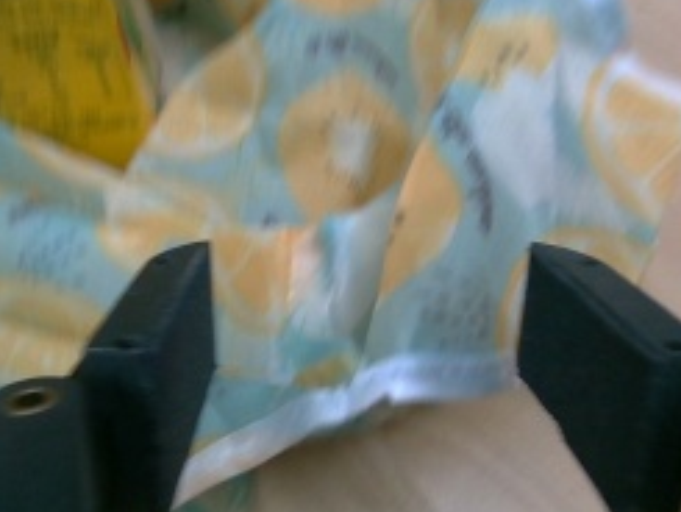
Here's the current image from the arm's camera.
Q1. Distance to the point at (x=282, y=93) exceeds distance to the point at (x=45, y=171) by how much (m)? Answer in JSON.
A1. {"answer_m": 0.030}

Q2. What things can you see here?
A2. Patterned fabric-like sheet, yellow object, gripper fingers, pale surface

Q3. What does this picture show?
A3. It shows a blurry close-up of two black gripper fingers in front of a crumpled, fruit-patterned blue sheet of material on a pale surface.

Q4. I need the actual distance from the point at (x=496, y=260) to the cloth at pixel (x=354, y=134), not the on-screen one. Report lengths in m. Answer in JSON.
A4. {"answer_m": 0.075}

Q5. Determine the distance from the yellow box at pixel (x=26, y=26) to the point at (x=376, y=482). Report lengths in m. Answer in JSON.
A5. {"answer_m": 0.147}

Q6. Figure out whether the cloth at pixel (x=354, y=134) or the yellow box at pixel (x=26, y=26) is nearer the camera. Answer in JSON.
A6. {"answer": "yellow box"}

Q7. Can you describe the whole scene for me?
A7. A crumpled, light blue sheet of fabric-like material printed with orange and yellow fruit slices and dark lettering lies on a pale, wood-like surface. Two black gripper fingers reach in from the left and right at the bottom, and a yellow object with dark markings sits in the upper left corner. The picture is rather blurry.

